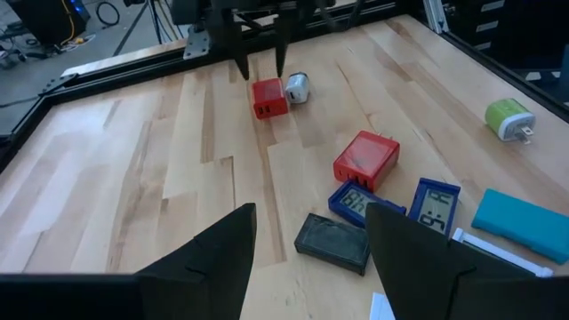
the small red block seen at (269, 98) est. width: 44 millimeters
the teal block seen at (522, 221) or the white plug seen at (298, 86) in front: the teal block
deeper of the green plug seen at (509, 117) and the small red block seen at (269, 98): the small red block
the white plug seen at (298, 86) width, estimated: 33 millimeters
